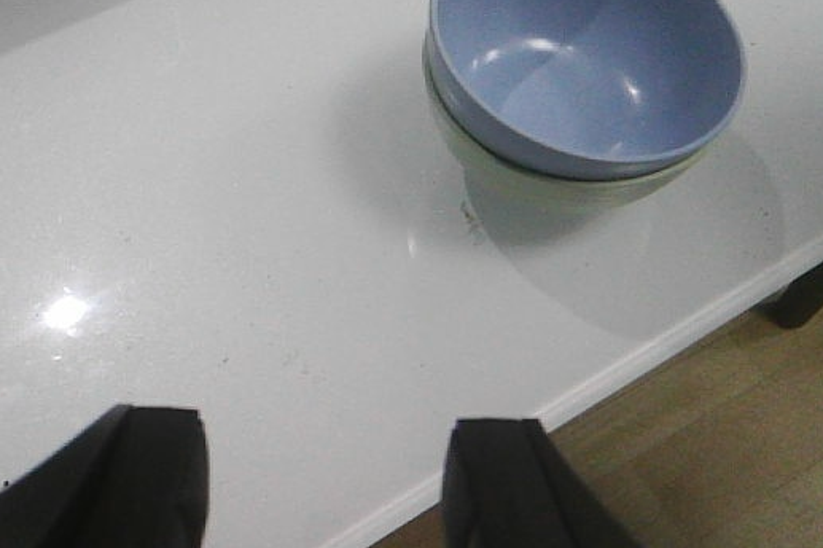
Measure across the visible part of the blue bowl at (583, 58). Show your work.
Actual size ≈ 13.4 cm
Opposite edges: (429, 59), (742, 59)
Size in pixels = 742 - 429 = 313 px
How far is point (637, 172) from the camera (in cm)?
30.4
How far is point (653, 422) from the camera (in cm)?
111.0
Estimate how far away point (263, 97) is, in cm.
40.8
